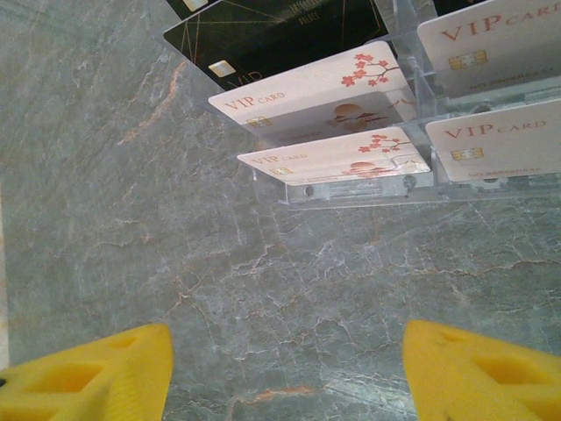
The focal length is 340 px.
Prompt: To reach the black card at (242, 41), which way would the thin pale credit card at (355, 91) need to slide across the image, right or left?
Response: left

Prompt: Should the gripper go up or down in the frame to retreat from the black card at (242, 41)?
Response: down

